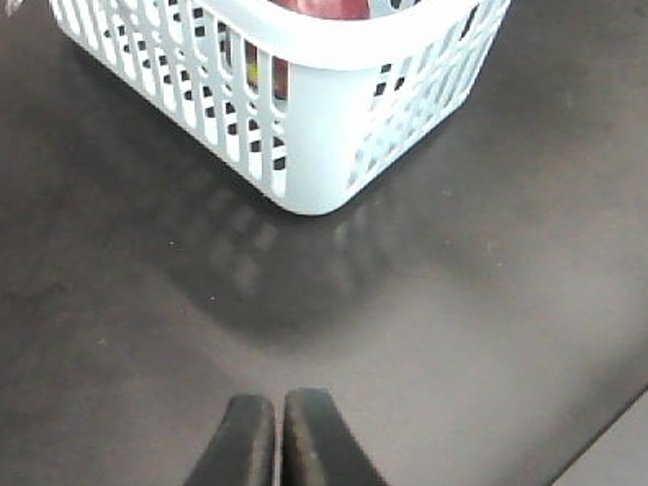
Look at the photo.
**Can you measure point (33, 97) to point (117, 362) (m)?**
0.180m

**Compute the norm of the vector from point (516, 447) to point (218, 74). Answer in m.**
0.217m

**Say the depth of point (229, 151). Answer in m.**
0.417m

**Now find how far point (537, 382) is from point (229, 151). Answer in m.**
0.189m

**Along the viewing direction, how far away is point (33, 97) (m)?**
0.463m

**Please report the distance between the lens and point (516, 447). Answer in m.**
0.371m

